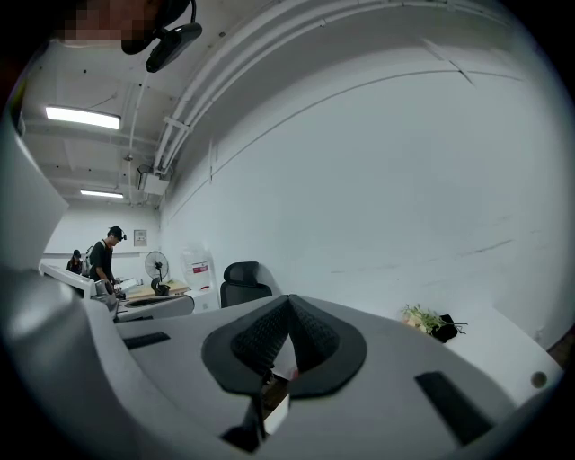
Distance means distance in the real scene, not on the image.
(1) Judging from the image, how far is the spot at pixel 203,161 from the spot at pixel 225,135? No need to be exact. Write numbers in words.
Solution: Two feet.
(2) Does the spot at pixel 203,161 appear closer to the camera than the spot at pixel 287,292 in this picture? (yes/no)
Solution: No.
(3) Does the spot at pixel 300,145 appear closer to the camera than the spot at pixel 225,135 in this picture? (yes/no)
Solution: Yes.
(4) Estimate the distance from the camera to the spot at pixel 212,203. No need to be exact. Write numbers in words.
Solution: Five feet.
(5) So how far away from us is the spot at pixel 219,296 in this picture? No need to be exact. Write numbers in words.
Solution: Four feet.
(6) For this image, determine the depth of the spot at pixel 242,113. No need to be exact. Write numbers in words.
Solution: Four feet.
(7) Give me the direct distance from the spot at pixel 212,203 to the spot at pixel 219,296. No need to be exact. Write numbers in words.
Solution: Three feet.
